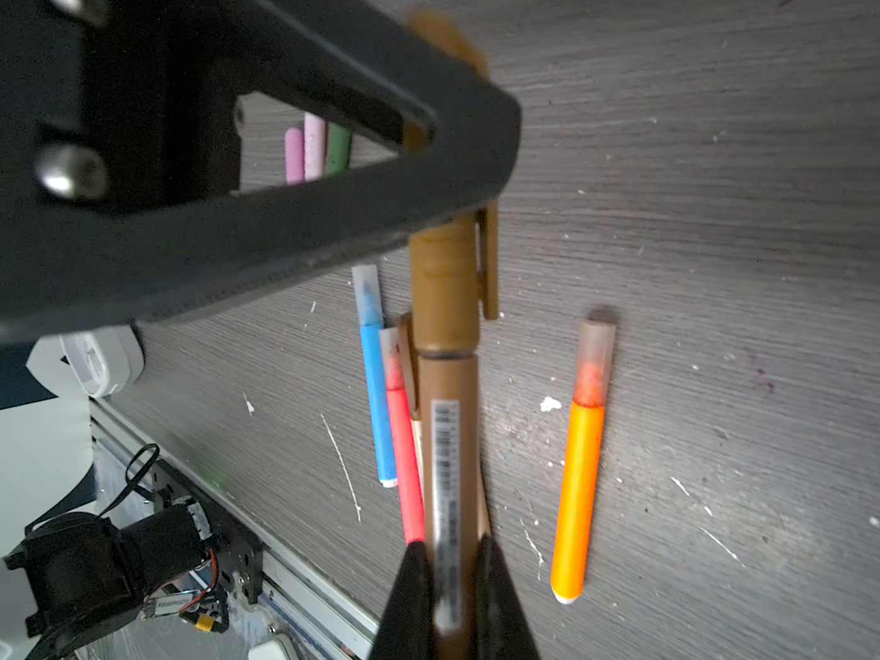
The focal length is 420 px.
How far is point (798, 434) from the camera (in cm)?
16.1
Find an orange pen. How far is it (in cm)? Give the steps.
Position in the image: (594, 364)
Endpoints: (564, 603), (599, 322)
Size in the image = sqrt((599 - 564)^2 + (603 - 322)^2) = 283 px
True size ≈ 13.1 cm
Depth = focal length * true size / size in the image = 420 * 13.1 / 283 = 19.4 cm
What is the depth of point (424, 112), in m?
0.068
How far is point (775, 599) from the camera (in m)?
0.172
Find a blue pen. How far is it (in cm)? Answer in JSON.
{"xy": [367, 293], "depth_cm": 26.3}
